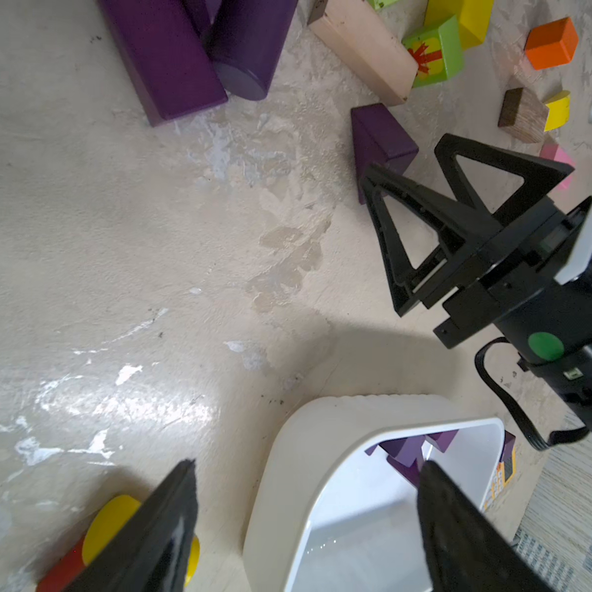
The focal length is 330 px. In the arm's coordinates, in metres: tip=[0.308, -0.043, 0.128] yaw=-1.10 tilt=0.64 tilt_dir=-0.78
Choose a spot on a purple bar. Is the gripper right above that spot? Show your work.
Purple bar: at (178, 87)
Spot straight below the gripper: (193, 339)
Error right in the image ≈ -0.002 m
Error up in the image ≈ 0.110 m
Image right, in the arm's axes = (cos(yaw), sin(yaw)) = (cos(-1.10), sin(-1.10)) = (0.454, -0.891)
Image up, in the arm's axes = (-sin(yaw), cos(yaw)) = (0.891, 0.454)
Move = error right × image right + error up × image up = -0.002 × (0.454, -0.891) + 0.110 × (0.891, 0.454) = (0.097, 0.052) m
New position = tip + move = (0.308, -0.043) + (0.097, 0.052) = (0.405, 0.009) m
Distance to move = √(0.097² + 0.052²) = 0.110 m
Lined up (within 0.02 m)? 0.110 ≥ 0.02, so no
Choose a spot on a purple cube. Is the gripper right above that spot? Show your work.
Purple cube: at (385, 146)
Spot straight below the gripper: (193, 339)
Error right in the image ≈ 0.120 m
Error up in the image ≈ 0.096 m
Image right, in the arm's axes = (cos(yaw), sin(yaw)) = (cos(-1.10), sin(-1.10)) = (0.454, -0.891)
Image up, in the arm's axes = (-sin(yaw), cos(yaw)) = (0.891, 0.454)
Move = error right × image right + error up × image up = 0.120 × (0.454, -0.891) + 0.096 × (0.891, 0.454) = (0.140, -0.063) m
New position = tip + move = (0.308, -0.043) + (0.140, -0.063) = (0.448, -0.106) m
Distance to move = √(0.140² + (-0.063)²) = 0.154 m
Lined up (within 0.02 m)? 0.154 ≥ 0.02, so no
